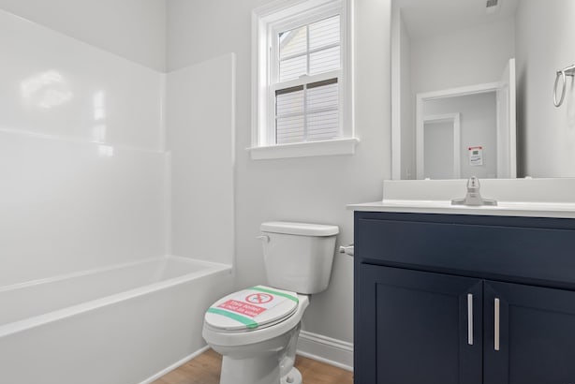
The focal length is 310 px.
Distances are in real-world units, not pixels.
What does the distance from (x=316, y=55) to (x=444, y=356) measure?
173 cm

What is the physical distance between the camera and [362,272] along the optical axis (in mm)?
1193

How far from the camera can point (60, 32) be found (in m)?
1.92

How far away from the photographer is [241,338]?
121cm

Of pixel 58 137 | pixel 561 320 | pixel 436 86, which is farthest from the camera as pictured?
pixel 58 137

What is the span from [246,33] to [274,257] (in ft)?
4.92

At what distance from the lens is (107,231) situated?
2113 mm

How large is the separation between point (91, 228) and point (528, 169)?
7.98ft

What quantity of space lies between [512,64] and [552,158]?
0.43 m

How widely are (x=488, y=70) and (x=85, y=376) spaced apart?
7.26 feet

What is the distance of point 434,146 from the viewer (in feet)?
4.89

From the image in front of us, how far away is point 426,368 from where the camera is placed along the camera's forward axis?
1.06m

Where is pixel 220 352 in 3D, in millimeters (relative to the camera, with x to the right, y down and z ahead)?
(-277, 663, 1270)

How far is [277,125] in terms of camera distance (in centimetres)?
210

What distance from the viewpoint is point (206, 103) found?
2.28 m

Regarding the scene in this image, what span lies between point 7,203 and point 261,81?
5.30 ft

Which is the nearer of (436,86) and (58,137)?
(436,86)

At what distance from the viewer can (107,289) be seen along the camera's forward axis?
2.03 metres

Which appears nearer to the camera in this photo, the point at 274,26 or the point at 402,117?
the point at 402,117

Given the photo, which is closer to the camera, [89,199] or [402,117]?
[402,117]

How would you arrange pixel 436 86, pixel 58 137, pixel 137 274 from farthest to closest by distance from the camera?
pixel 137 274
pixel 58 137
pixel 436 86

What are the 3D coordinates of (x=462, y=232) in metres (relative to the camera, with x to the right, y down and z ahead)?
(0.57, 0.13, 1.02)

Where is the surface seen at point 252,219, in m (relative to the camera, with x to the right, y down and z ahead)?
(-0.24, 0.19, 2.07)
